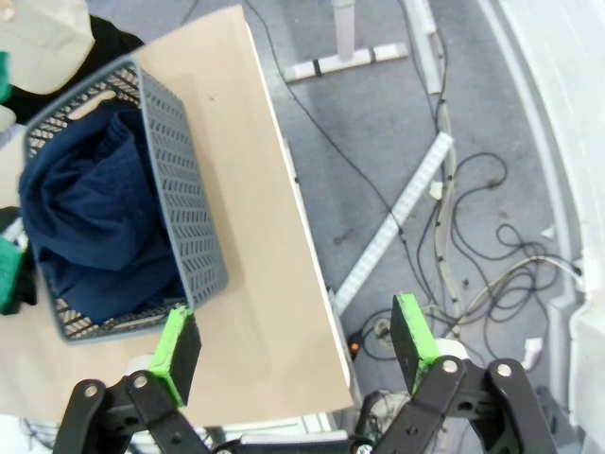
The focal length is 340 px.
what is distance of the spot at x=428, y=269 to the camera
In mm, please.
roughly 1247 mm
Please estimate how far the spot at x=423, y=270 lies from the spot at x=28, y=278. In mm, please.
roughly 1222 mm
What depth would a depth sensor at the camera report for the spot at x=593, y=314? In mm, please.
roughly 965 mm
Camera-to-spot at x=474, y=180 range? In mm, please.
roughly 1204 mm
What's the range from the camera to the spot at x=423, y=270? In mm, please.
roughly 1251 mm
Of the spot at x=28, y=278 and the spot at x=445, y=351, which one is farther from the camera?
the spot at x=28, y=278
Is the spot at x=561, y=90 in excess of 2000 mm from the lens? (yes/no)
no
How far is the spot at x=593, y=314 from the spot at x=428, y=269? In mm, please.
roughly 730 mm
